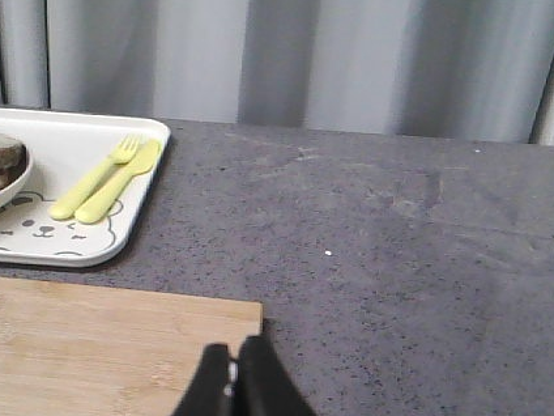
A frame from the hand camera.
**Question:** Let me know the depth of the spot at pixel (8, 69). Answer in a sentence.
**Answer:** The spot at pixel (8, 69) appears at a camera distance of 71.7 cm.

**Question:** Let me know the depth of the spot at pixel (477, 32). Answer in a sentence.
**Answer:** The spot at pixel (477, 32) appears at a camera distance of 69.8 cm.

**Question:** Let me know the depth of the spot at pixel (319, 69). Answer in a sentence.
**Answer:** The spot at pixel (319, 69) appears at a camera distance of 71.5 cm.

